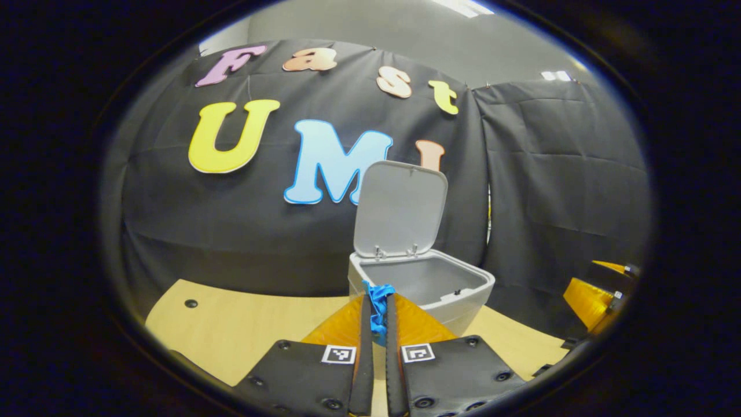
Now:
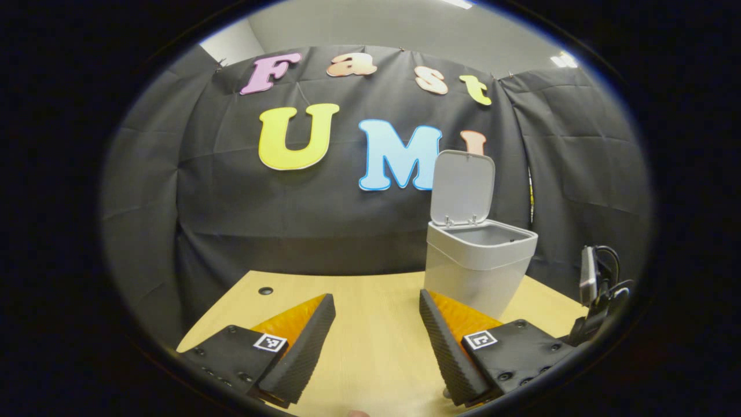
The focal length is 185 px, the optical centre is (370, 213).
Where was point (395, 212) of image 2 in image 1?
[327, 230]
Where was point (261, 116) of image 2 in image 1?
[202, 110]
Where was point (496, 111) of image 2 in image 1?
[462, 122]
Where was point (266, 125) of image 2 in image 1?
[203, 121]
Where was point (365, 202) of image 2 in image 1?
[290, 216]
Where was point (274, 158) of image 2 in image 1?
[201, 159]
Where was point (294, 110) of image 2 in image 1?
[233, 105]
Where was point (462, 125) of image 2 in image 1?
[420, 134]
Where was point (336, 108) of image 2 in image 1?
[276, 105]
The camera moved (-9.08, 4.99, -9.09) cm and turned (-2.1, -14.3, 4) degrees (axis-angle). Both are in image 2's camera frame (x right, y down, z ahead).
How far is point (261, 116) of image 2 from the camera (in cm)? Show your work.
In image 1: (202, 110)
Lens distortion: too large to triangulate
Depth ≈ 58.1 cm
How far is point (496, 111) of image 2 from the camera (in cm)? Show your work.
In image 1: (462, 122)
Lens distortion: too large to triangulate
Depth ≈ 73.0 cm
